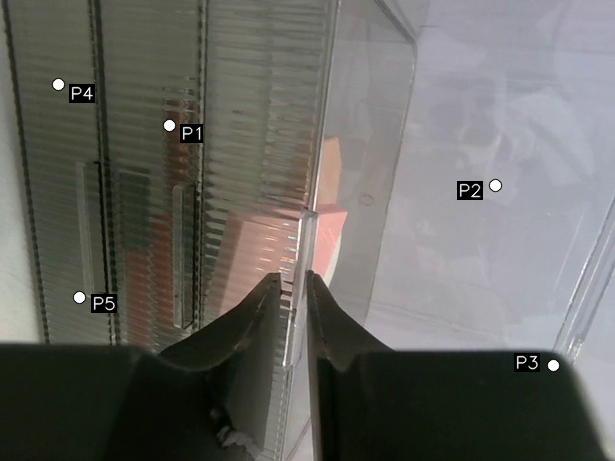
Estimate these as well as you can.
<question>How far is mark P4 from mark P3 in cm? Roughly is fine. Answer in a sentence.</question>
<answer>I get 20 cm.</answer>
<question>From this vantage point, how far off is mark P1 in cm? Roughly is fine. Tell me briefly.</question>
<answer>Roughly 15 cm.</answer>
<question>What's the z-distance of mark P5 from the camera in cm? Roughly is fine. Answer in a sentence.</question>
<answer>Its depth is about 20 cm.</answer>
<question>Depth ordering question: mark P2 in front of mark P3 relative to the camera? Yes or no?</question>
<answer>No</answer>
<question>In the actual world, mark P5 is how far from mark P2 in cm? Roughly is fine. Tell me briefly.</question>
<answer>Close to 32 cm.</answer>
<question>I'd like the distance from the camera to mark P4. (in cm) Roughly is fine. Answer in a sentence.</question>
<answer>It's 16 cm away.</answer>
